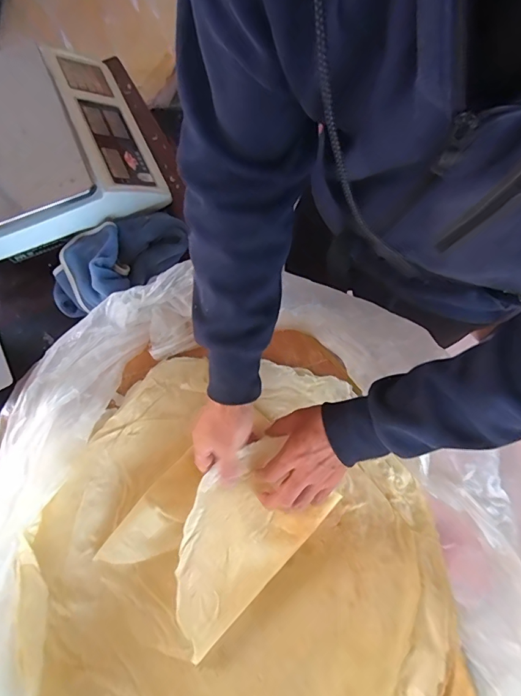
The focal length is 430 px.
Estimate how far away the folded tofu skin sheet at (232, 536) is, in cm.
52.1
